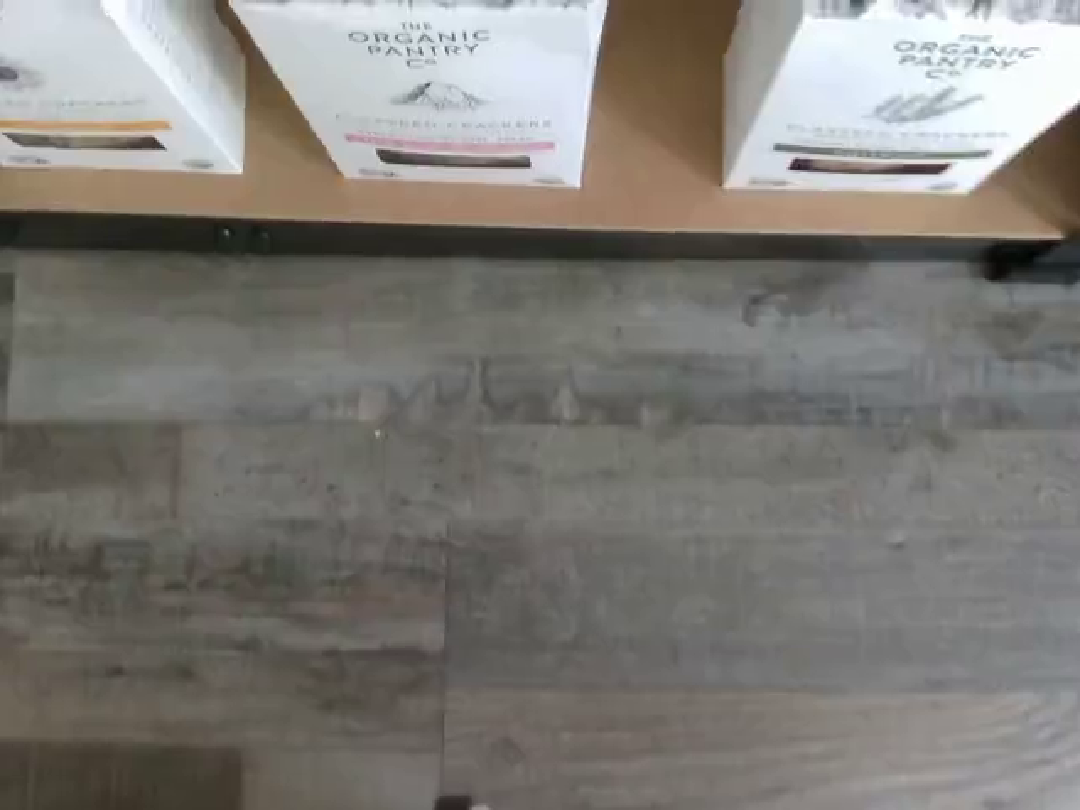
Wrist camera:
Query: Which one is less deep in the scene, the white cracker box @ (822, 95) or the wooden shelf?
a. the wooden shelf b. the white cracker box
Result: b.
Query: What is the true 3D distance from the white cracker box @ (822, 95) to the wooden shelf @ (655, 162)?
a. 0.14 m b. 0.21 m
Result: a.
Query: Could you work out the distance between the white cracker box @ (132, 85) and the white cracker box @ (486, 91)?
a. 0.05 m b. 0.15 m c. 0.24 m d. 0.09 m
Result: b.
